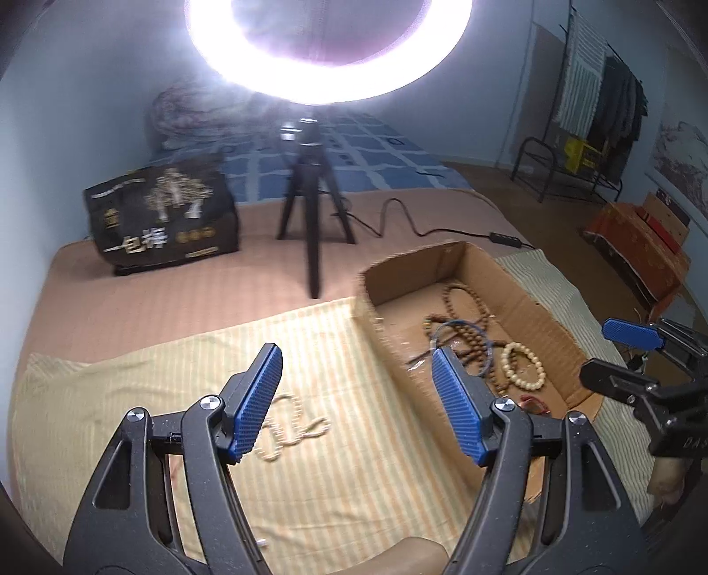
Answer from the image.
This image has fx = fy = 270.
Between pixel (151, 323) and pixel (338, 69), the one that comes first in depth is pixel (338, 69).
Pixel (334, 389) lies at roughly 24.2 centimeters from the camera.
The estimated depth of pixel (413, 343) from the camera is 27.6 centimeters.
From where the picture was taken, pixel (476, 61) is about 121.8 centimeters away.
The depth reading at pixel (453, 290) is 33.8 centimeters.
